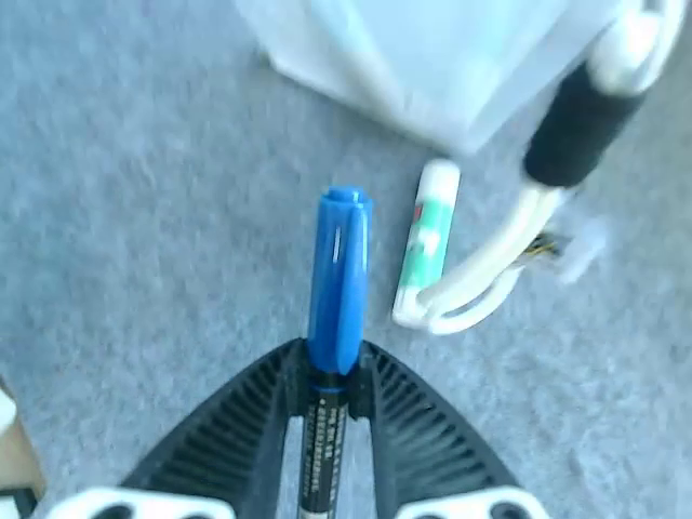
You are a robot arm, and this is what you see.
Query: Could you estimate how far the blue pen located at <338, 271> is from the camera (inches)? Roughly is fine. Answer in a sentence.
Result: From the viewpoint of this photo, the blue pen located at <338, 271> is 4in away.
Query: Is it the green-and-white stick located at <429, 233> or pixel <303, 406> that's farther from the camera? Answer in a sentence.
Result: In terms of distance to the camera, between the green-and-white stick located at <429, 233> and pixel <303, 406> the larger belongs to the green-and-white stick located at <429, 233>.
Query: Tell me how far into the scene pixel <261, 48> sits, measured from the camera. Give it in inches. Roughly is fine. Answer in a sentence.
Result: The z-distance from the camera to pixel <261, 48> is 11in.
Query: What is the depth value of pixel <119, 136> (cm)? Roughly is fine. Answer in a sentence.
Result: The distance from the camera to pixel <119, 136> is 25cm.
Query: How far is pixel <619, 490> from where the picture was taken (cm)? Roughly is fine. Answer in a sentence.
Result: The range from the camera to pixel <619, 490> is 23cm.
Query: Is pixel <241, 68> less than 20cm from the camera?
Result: No
